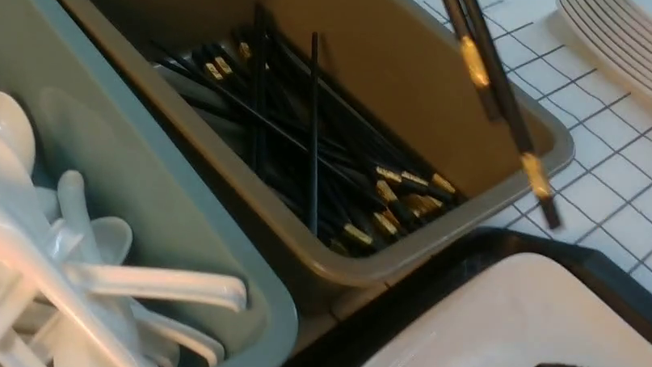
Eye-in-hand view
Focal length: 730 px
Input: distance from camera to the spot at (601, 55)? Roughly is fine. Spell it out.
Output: six hundred ninety-seven millimetres
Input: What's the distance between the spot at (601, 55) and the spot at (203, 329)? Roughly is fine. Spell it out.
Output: five hundred six millimetres
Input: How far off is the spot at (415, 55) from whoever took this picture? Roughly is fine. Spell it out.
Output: five hundred thirty-four millimetres
